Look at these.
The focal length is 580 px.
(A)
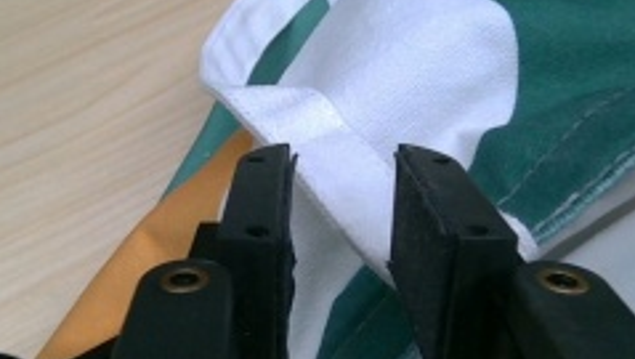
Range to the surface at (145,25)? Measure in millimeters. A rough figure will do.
325 mm
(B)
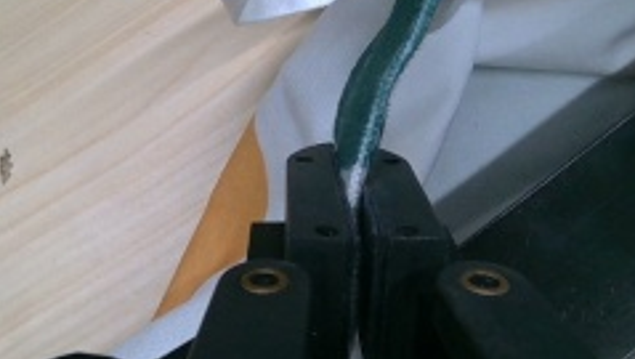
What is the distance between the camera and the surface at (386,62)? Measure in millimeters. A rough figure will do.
104 mm
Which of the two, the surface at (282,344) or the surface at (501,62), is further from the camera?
the surface at (501,62)
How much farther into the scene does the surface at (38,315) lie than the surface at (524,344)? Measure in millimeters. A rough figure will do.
158 mm
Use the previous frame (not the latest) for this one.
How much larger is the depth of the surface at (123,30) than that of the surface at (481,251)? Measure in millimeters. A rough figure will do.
243 mm
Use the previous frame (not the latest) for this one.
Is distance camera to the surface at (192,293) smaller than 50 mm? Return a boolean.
false
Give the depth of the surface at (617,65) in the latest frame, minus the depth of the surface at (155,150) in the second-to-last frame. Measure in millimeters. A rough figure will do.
-58 mm
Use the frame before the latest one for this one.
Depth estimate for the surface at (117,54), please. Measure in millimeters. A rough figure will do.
314 mm
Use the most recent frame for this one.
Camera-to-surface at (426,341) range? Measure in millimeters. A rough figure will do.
83 mm
